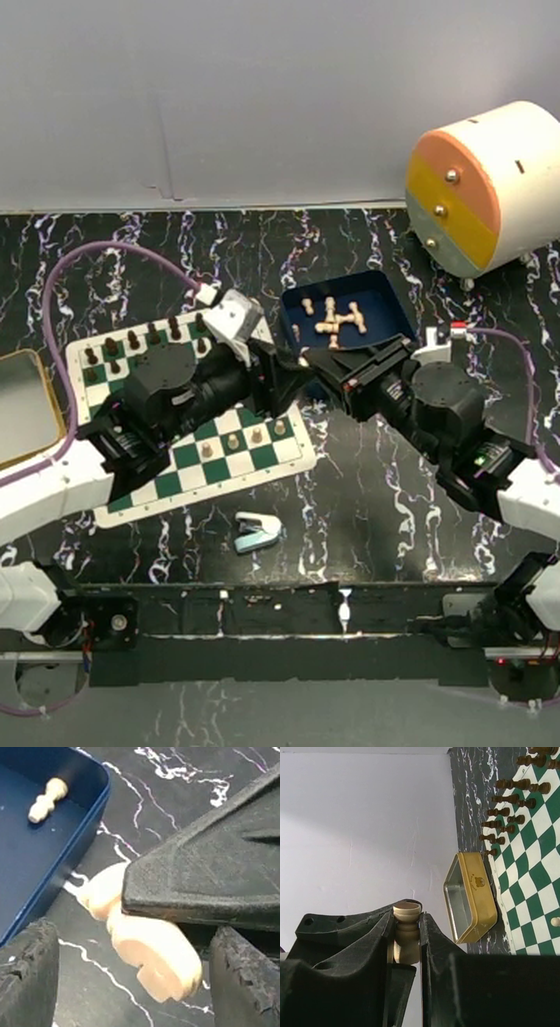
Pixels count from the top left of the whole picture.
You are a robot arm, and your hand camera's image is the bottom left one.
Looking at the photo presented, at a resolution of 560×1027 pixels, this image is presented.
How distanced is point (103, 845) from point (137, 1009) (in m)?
0.136

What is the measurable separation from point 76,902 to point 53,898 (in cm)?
2.1

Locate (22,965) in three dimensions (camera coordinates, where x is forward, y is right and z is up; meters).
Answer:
(0.109, -0.023, -0.015)

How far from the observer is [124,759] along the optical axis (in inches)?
19.85

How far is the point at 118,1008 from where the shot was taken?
0.378 metres

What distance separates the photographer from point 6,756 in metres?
0.450

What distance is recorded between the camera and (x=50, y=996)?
0.444 ft

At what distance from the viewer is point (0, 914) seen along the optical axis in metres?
0.389

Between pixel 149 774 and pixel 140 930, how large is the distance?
38.1 centimetres

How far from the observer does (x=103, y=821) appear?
1.507ft

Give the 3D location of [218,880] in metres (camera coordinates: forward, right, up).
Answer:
(0.140, 0.020, 0.002)

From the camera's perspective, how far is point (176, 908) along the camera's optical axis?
136mm

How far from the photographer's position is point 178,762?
1.706ft

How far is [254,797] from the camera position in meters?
0.151

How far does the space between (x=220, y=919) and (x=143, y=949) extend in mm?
20

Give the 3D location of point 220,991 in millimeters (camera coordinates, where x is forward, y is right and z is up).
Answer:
(125, 18, -23)
